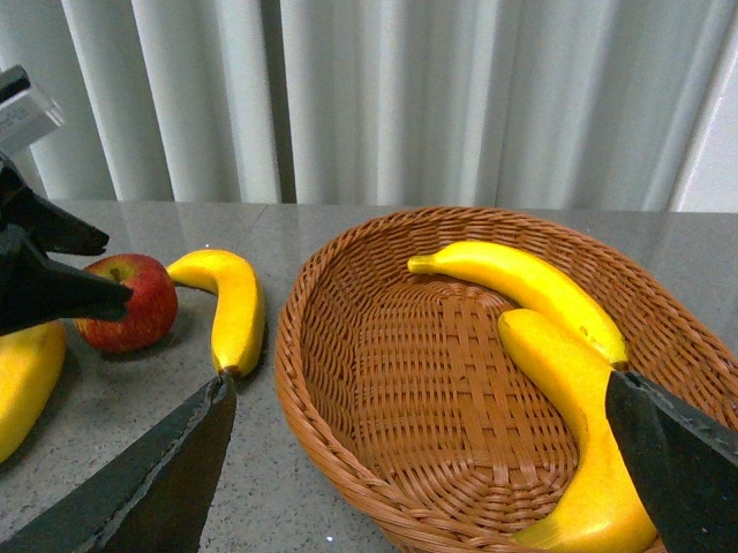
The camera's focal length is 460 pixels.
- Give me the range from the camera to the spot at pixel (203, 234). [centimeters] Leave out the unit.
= 54.7
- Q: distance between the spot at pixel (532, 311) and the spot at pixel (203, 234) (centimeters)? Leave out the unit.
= 39.1
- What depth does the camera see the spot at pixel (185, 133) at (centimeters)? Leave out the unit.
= 61.1
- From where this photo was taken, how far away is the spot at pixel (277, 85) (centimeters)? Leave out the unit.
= 58.2
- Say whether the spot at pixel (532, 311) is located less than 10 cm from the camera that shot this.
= No
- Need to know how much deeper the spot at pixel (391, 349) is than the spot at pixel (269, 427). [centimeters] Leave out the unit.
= 5.1
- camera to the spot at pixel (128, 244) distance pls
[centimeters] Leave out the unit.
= 52.1
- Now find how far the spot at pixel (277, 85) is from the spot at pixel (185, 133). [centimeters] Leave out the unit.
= 14.2
